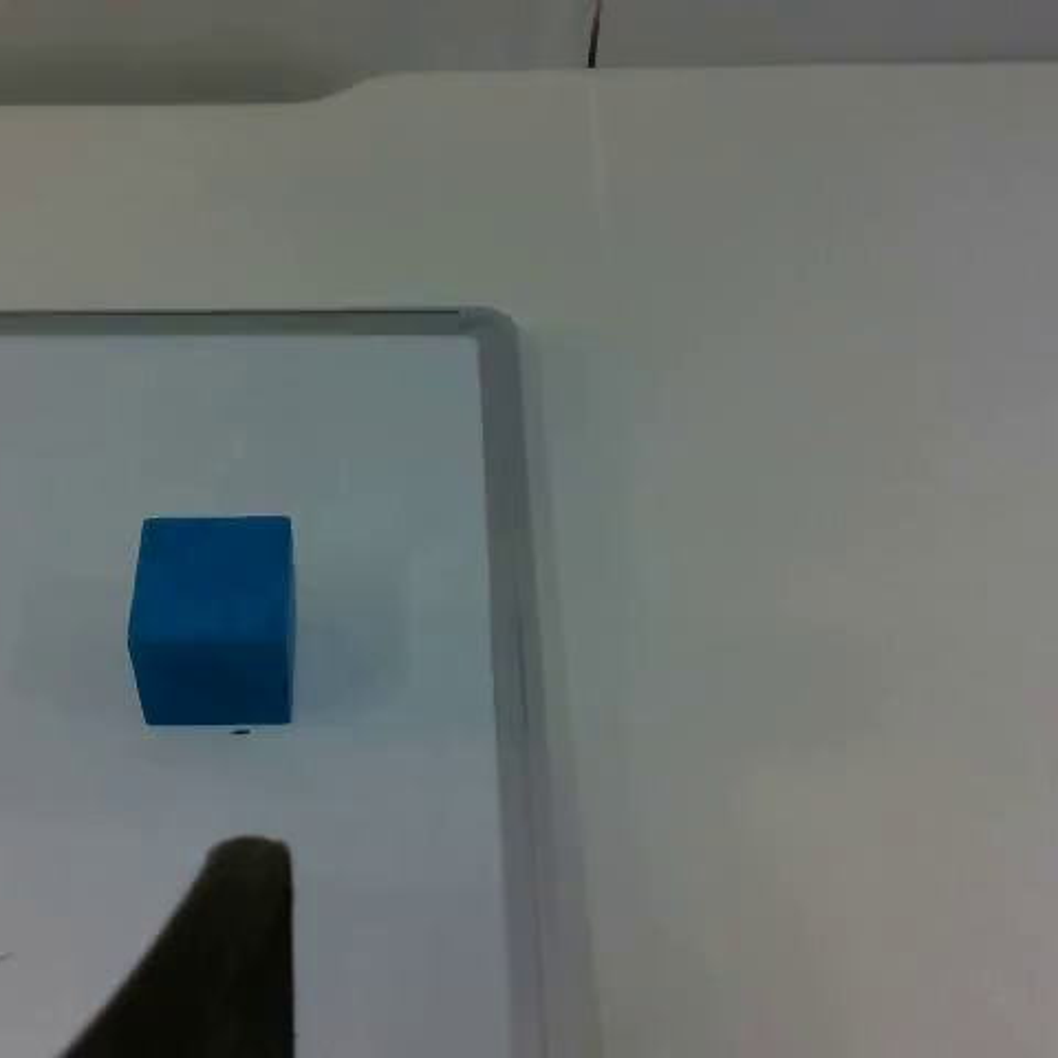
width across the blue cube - 4.9 centimeters
